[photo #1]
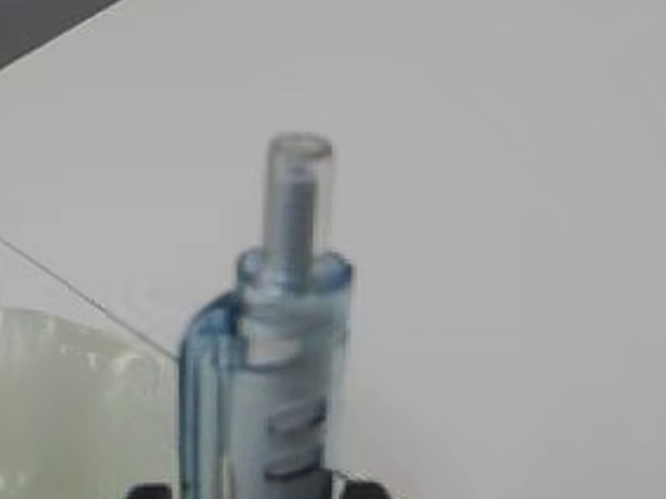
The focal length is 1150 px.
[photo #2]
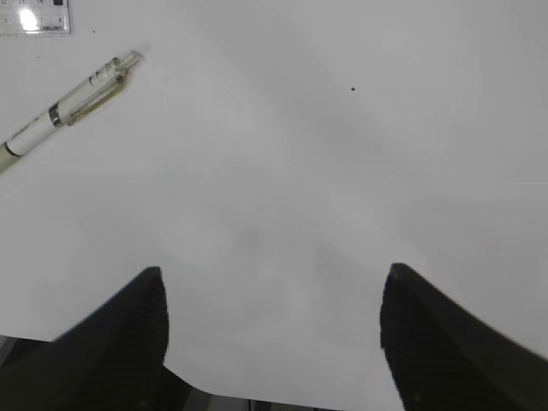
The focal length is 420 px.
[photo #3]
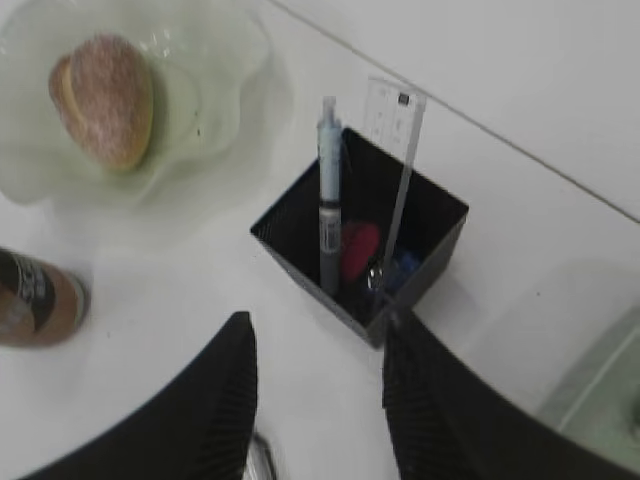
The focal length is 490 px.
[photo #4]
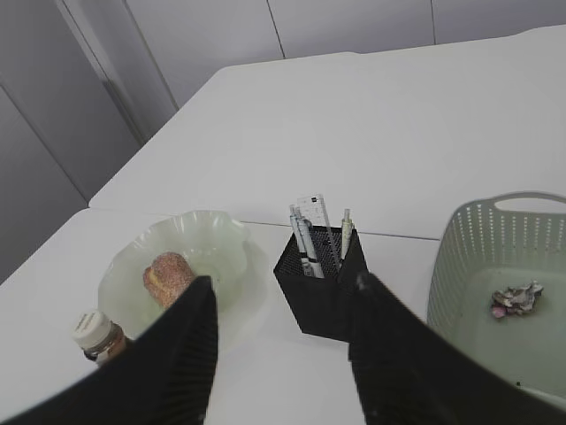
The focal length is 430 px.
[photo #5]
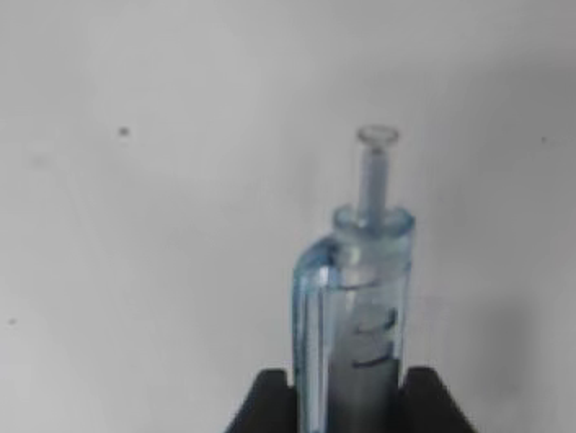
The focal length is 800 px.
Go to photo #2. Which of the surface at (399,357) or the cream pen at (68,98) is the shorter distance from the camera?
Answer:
Between the cream pen at (68,98) and the surface at (399,357), the nearer to the camera turns out to be the surface at (399,357).
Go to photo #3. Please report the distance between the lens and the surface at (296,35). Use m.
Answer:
The range from the camera to the surface at (296,35) is 0.401 m.
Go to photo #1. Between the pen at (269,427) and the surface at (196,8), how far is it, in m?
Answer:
Going straight from the surface at (196,8) to the pen at (269,427) covers 0.677 m.
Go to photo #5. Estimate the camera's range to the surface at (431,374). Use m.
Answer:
The photo places the surface at (431,374) at a depth of 0.113 m.
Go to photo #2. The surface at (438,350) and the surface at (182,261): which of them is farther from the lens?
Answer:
Between the surface at (182,261) and the surface at (438,350), the one that lies farther from the camera is the surface at (182,261).
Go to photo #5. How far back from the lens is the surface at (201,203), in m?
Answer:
Relative to the camera, the surface at (201,203) sits at a depth of 0.139 m.
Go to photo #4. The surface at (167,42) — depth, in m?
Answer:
Seen from the camera, the surface at (167,42) lies at a depth of 1.357 m.
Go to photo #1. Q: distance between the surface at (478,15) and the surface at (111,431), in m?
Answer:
The 3D distance between the surface at (478,15) and the surface at (111,431) comes to 0.353 m.
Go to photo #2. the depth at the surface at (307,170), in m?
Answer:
Looking through the camera, the surface at (307,170) is about 0.253 m away.
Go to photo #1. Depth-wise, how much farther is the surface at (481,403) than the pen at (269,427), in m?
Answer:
The range offset of the surface at (481,403) beyond the pen at (269,427) is 0.288 m.
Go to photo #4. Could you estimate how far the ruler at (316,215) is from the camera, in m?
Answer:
The distance between the camera and the ruler at (316,215) comes out to 0.476 m.
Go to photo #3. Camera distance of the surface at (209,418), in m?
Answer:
Along the camera's viewing axis, the surface at (209,418) is 0.076 m out.
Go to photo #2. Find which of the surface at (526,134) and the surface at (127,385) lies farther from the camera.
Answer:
For the surface at (526,134) versus the surface at (127,385), the deeper object is the surface at (526,134).
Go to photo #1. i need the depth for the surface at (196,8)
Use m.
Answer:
The distance from the camera to the surface at (196,8) is 0.755 m.
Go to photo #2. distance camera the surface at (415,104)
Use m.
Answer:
The photo places the surface at (415,104) at a depth of 0.241 m.
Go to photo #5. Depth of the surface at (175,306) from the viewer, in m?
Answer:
Along the camera's viewing axis, the surface at (175,306) is 0.148 m out.
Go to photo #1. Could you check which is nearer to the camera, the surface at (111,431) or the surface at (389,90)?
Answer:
Between the surface at (111,431) and the surface at (389,90), the one that comes first in depth is the surface at (111,431).
